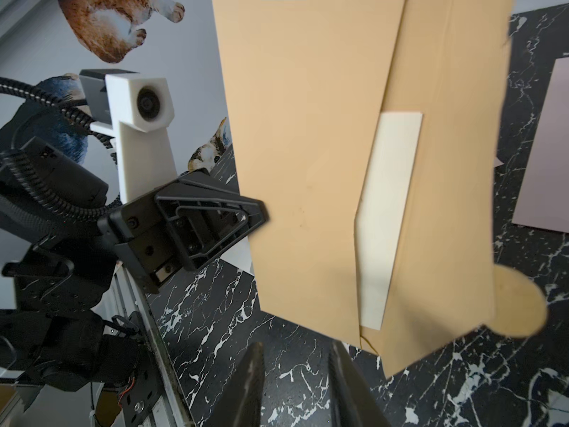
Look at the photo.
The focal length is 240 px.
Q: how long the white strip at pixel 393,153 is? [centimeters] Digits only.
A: 12.1
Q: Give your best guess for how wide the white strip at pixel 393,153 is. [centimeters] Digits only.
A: 2.3
